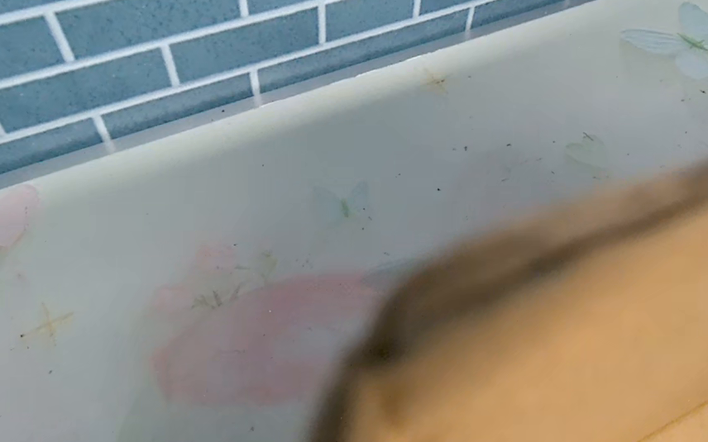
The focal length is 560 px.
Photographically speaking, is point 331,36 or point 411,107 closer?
point 411,107

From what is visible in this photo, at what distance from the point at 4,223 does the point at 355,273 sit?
238 millimetres

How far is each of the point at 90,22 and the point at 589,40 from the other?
0.415 m

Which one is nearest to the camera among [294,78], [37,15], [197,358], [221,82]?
[197,358]

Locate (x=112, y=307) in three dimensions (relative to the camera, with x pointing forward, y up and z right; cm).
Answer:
(35.1, -5.1, -14.8)

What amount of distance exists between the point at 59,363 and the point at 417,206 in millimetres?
240

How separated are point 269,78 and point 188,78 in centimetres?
6.8

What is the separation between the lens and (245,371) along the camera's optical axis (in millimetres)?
326

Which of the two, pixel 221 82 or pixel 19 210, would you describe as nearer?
pixel 19 210

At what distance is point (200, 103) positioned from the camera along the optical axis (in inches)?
18.83

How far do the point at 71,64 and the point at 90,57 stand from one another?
0.044 feet

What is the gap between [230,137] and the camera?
436mm

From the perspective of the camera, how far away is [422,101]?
0.460m

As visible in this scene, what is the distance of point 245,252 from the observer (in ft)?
1.226

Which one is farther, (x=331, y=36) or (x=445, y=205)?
(x=331, y=36)

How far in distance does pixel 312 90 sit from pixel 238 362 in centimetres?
22.7

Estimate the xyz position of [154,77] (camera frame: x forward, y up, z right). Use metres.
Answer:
(0.443, 0.102, -0.153)

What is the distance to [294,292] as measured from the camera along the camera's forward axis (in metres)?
0.357

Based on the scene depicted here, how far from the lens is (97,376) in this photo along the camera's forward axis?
32.5 centimetres

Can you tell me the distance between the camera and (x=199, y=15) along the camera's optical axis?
16.66 inches

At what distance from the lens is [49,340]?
13.33 inches

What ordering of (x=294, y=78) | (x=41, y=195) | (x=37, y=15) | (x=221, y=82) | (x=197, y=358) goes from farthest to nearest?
1. (x=294, y=78)
2. (x=221, y=82)
3. (x=41, y=195)
4. (x=37, y=15)
5. (x=197, y=358)

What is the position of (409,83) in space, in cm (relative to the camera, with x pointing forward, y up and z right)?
(47.3, 10.7, 4.7)
